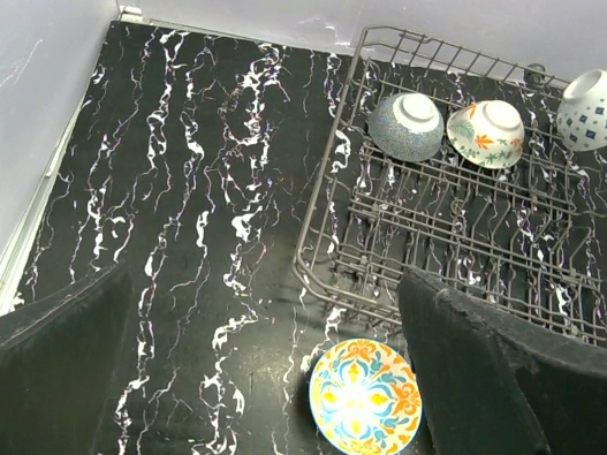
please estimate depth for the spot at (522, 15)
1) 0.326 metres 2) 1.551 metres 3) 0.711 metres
3) 0.711 metres
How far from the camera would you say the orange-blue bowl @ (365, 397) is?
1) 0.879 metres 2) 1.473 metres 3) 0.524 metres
3) 0.524 metres
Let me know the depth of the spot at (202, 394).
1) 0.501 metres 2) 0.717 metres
1) 0.501 metres
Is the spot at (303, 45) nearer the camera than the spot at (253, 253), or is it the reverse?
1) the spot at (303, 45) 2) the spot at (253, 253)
2) the spot at (253, 253)
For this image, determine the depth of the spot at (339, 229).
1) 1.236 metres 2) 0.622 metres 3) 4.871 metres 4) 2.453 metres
2) 0.622 metres
